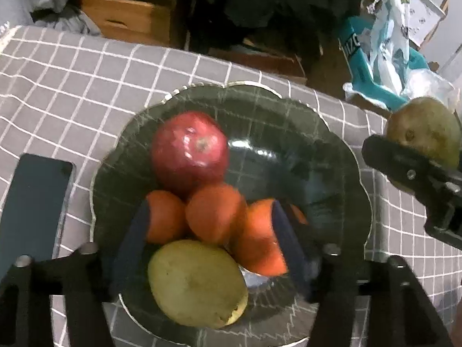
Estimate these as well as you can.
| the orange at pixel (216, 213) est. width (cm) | 3.9 |
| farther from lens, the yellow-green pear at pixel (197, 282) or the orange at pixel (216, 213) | orange |
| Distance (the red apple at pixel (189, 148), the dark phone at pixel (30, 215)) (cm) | 17.6 |
